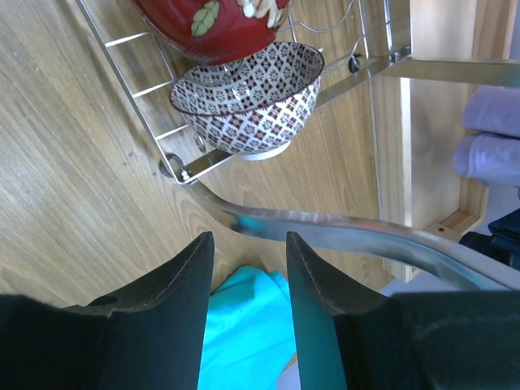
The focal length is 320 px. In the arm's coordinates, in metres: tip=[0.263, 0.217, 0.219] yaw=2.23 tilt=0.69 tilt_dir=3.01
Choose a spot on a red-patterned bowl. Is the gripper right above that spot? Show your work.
Red-patterned bowl: pixel (214, 32)
Spot straight below the gripper: (149, 147)
Error right in the picture ≈ 0.022 m
Error up in the picture ≈ 0.093 m
Picture right, in the arm's axes = (cos(yaw), sin(yaw)) = (cos(2.23), sin(2.23)) = (-0.612, 0.790)
Picture up, in the arm's axes = (-sin(yaw), cos(yaw)) = (-0.790, -0.612)
Move = error right · picture right + error up · picture up = 0.022 · (-0.612, 0.790) + 0.093 · (-0.790, -0.612) = (-0.087, -0.040) m
Target = tip + move = (0.263, 0.217) + (-0.087, -0.040) = (0.176, 0.177) m
Length of the move = √((-0.087)² + (-0.040)²) = 0.096 m
Lined up (within 0.02 m)? 0.096 ≥ 0.02, so no
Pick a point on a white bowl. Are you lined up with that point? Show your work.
White bowl: pixel (258, 115)
Spot straight below the gripper: (149, 147)
Error right in the picture ≈ 0.041 m
Error up in the picture ≈ 0.045 m
Picture right, in the arm's axes = (cos(yaw), sin(yaw)) = (cos(2.23), sin(2.23)) = (-0.612, 0.790)
Picture up, in the arm's axes = (-sin(yaw), cos(yaw)) = (-0.790, -0.612)
Move = error right · picture right + error up · picture up = 0.041 · (-0.612, 0.790) + 0.045 · (-0.790, -0.612) = (-0.061, 0.005) m
Target = tip + move = (0.263, 0.217) + (-0.061, 0.005) = (0.202, 0.222) m
Length of the move = √((-0.061)² + 0.005²) = 0.061 m
Lined up (within 0.02 m)? 0.061 ≥ 0.02, so no
